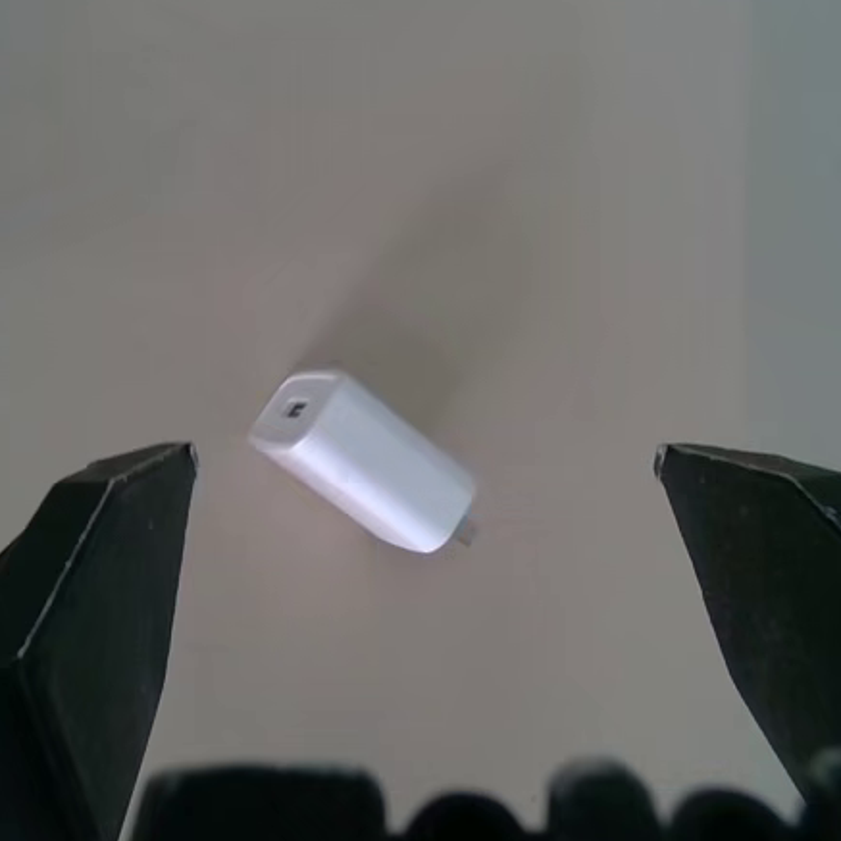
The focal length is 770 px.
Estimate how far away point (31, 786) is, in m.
0.062
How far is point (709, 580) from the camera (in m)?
0.091
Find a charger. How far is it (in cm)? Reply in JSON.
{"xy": [362, 462], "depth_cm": 20.9}
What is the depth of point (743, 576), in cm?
8.3
